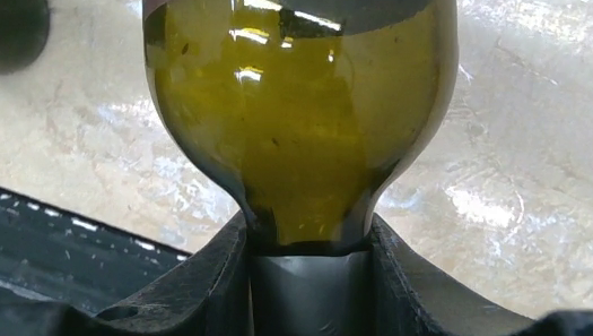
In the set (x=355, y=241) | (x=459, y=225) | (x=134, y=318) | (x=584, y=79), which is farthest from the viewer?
(x=459, y=225)

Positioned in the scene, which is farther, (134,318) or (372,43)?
(372,43)

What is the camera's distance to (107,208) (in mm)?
324

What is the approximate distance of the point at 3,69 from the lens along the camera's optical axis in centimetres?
28.6

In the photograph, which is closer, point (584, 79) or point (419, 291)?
point (419, 291)

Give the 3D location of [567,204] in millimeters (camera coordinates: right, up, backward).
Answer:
(155, -21, -273)

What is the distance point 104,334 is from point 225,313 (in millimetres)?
46

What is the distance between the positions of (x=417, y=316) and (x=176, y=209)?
26.3 cm

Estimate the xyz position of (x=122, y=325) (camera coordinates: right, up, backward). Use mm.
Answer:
(-23, -21, -66)

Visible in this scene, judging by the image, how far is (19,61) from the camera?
291 mm

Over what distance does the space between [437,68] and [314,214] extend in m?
0.040

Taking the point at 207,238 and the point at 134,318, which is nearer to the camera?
the point at 134,318

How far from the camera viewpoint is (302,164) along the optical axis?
9.8 centimetres

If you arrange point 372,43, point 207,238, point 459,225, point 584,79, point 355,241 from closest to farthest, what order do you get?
point 372,43, point 355,241, point 584,79, point 459,225, point 207,238

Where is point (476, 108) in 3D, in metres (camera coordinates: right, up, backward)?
(0.100, 0.033, -0.269)

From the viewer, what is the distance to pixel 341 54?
3.50 inches

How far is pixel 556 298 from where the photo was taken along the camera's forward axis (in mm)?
287

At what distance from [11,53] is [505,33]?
27.2 centimetres

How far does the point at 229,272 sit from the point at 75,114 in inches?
10.14

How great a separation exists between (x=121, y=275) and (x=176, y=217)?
0.057 metres

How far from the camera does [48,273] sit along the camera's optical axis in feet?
1.110

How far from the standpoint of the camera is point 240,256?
10.4 cm

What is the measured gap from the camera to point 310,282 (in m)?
0.104
